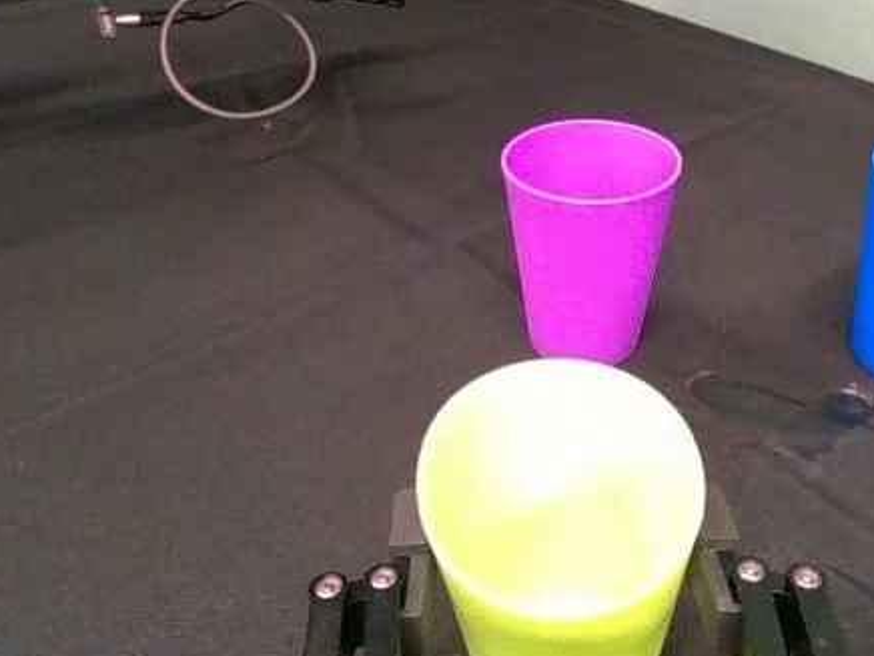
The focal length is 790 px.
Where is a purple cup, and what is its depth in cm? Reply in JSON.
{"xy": [592, 183], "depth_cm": 31.7}
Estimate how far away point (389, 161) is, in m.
0.459
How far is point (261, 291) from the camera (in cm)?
35.7
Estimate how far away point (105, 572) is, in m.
0.240
